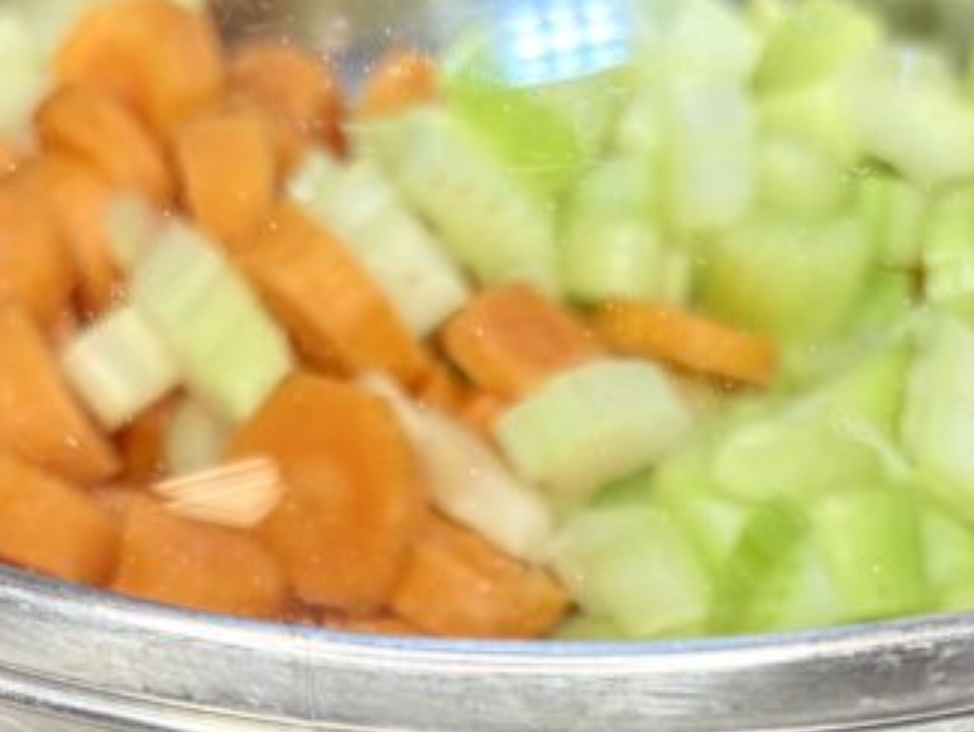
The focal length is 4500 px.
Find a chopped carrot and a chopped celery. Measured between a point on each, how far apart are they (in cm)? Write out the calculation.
Chopped carrot: at (334, 490), depth ≈ 47.0 cm
Chopped celery: at (594, 424), depth ≈ 48.8 cm
Offset across the image ≈ 2.9 cm
Depth offset = 48.8 − 47.0 = 1.8 cm
Distance = √(offset across the image² + depth offset²) = √(2.9² + 1.8²) = 3.4 cm
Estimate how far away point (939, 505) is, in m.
0.48
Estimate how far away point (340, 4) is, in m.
0.55
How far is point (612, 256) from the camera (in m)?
0.51
